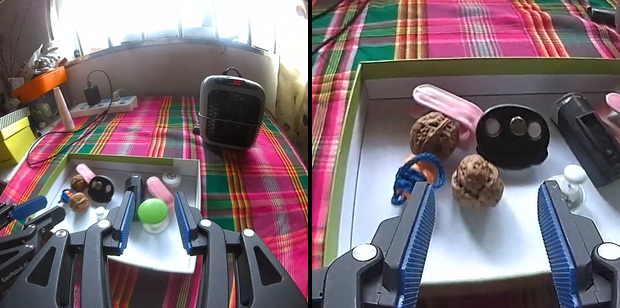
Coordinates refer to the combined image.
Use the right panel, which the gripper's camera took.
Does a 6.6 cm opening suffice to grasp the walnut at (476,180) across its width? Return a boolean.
true

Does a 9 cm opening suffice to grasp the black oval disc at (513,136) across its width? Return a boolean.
true

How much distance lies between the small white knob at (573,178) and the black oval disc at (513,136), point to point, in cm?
roughly 5.0 cm

